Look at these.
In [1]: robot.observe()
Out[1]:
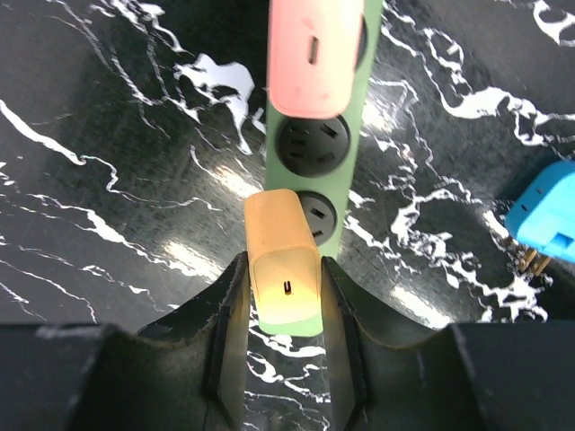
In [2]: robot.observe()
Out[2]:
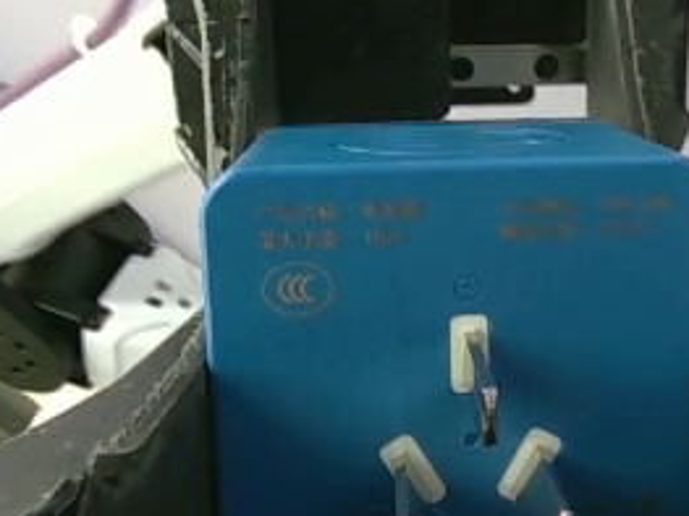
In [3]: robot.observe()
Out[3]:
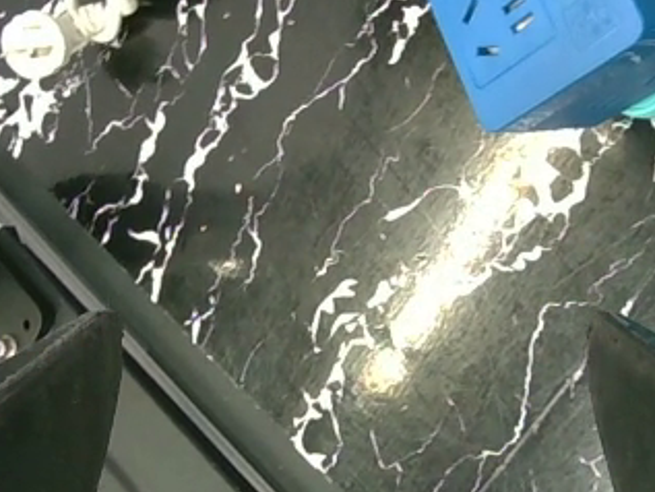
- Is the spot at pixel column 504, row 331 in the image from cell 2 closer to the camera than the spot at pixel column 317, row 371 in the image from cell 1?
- Yes
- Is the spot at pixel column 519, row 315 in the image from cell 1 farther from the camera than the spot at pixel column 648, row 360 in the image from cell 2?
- Yes
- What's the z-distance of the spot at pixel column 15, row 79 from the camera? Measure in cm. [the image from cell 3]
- Around 49.0 centimeters
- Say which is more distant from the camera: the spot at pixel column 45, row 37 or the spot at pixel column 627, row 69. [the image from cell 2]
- The spot at pixel column 45, row 37
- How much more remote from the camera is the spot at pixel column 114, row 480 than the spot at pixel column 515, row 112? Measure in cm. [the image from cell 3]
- Around 22.2 centimeters
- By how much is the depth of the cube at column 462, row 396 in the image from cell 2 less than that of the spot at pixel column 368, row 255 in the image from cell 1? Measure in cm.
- 12.5 centimeters
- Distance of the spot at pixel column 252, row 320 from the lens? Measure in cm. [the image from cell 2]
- Around 11.7 centimeters
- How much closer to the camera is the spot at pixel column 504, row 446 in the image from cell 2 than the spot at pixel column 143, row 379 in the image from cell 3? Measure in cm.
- 32.5 centimeters
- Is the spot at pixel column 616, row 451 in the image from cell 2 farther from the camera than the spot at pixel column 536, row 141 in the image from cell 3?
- No
